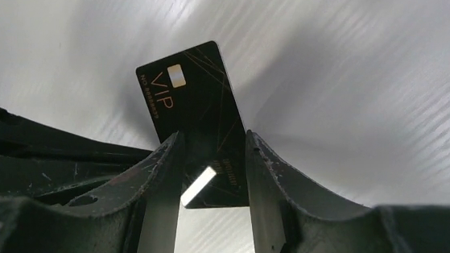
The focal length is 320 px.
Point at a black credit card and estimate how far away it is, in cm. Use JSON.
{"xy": [186, 88], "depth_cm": 15.9}
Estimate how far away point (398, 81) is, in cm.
11.5
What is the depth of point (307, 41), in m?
0.126
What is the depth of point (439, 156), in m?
0.114
